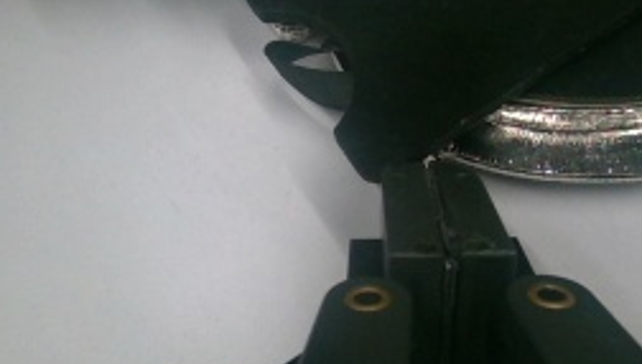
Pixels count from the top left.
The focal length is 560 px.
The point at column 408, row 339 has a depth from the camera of 0.060 m.
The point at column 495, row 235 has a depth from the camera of 0.075 m.
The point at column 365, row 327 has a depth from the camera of 0.063 m.
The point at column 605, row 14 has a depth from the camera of 0.118 m.
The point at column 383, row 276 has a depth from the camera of 0.078 m.
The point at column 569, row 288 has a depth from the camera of 0.067 m.
